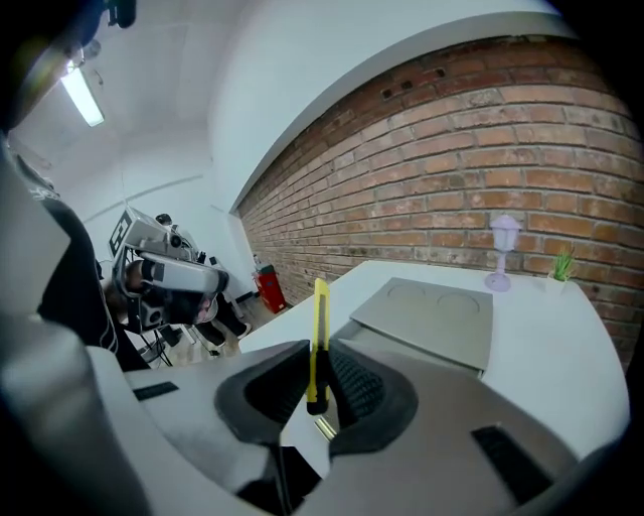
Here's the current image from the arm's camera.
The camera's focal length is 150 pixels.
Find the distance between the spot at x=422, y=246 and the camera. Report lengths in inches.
Its depth is about 18.6 in.

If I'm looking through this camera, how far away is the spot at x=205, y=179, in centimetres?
Somewhere near 170.6 cm.

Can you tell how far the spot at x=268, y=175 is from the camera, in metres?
The spot at x=268, y=175 sits about 1.040 m away.

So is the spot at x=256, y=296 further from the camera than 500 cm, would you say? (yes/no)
No

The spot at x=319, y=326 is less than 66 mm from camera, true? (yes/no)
No

